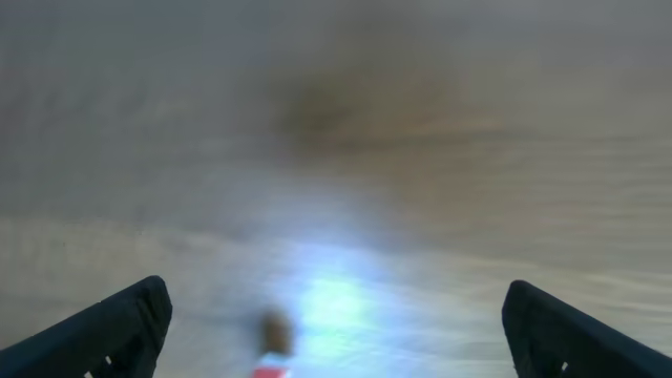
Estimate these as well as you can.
**Question:** I need to know: is the spot at (356,156) nearer the camera than the spot at (155,354) is?
**Answer:** no

**Question:** What's the range from the camera to the spot at (289,340) (centimetres)? Use a full sentence.
**Answer:** The spot at (289,340) has a depth from the camera of 31.1 cm.

**Question:** Can you tell me which is farther away, the spot at (614,44) or the spot at (117,303)? Use a full sentence.
**Answer:** In terms of distance to the camera, between the spot at (614,44) and the spot at (117,303) the larger belongs to the spot at (614,44).

**Question:** From the camera, how far is the spot at (259,202) (centimetres)? Use a full sentence.
**Answer:** Relative to the camera, the spot at (259,202) sits at a depth of 31.9 cm.

**Question:** Q: distance between the spot at (289,340) and the spot at (259,202) (centimetres)? Use a full sentence.
**Answer:** The estimated distance from the spot at (259,202) to the spot at (289,340) is 12.9 cm.

